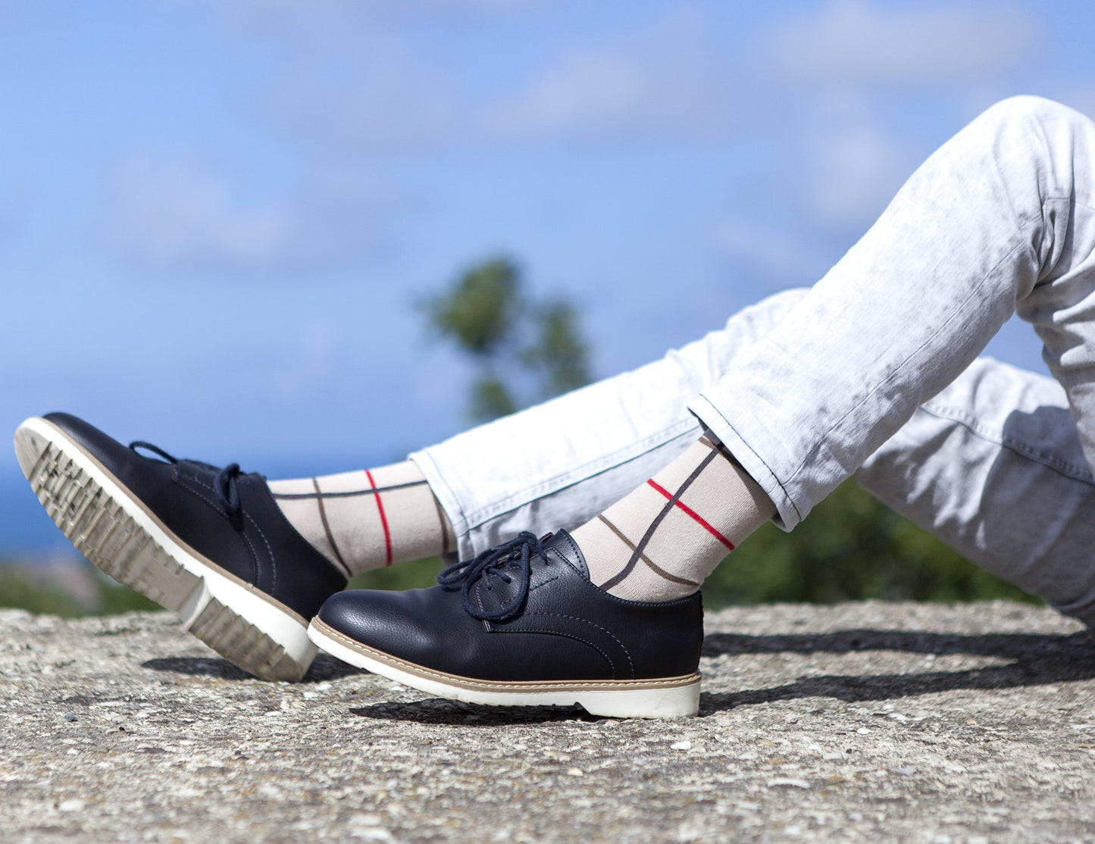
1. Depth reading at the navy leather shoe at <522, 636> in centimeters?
About 116 cm.
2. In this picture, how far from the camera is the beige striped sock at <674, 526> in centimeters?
About 115 cm.
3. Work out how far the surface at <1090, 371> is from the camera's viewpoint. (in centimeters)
About 117 cm.
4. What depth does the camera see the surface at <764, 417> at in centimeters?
About 110 cm.
